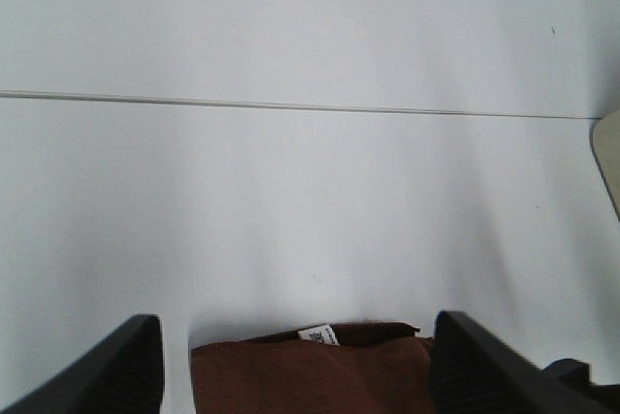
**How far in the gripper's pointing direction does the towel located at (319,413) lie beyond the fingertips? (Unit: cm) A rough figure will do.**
14

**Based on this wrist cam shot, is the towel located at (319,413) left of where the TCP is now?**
No.

